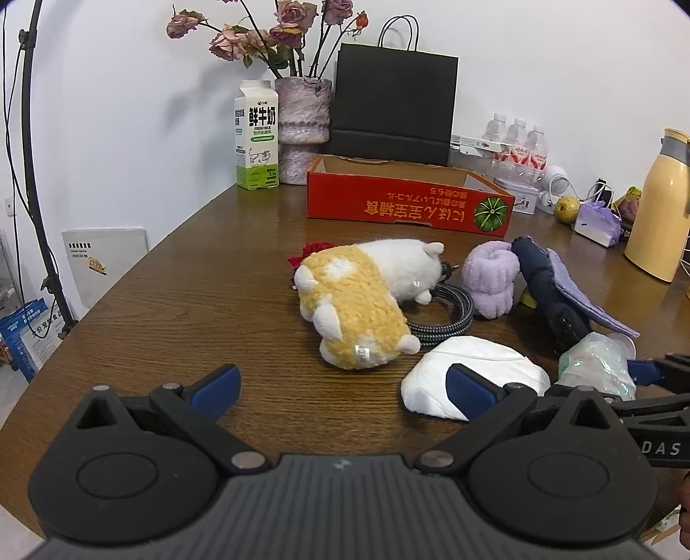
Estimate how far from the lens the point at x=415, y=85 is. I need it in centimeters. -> 55.5 cm.
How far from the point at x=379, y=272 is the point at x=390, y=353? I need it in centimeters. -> 6.5 cm.
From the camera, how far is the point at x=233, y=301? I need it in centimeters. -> 27.3 cm.
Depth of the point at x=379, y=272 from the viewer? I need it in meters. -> 0.231 m.
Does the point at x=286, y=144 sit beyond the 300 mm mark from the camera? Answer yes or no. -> Yes.
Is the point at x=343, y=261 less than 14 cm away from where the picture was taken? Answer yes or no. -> No.
